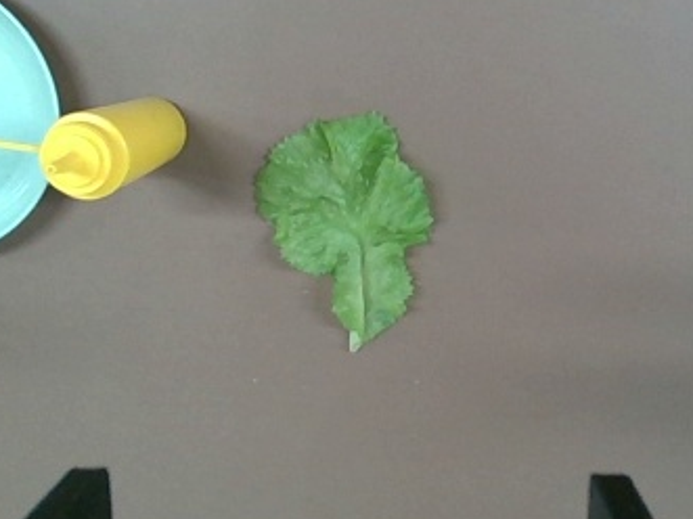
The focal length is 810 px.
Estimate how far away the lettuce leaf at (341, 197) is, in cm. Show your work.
Physical span: about 14.8 cm
Edge pixels: (302, 130), (405, 308)
Span in pixels = sqrt((405 - 302)^2 + (308 - 130)^2) = 206 px
Distance from the camera = focal length * physical span / span in pixels = 810 * 14.8 / 206 = 58.2 cm
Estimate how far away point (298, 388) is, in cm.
61.1
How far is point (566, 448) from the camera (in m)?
0.622
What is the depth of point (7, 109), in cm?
56.3
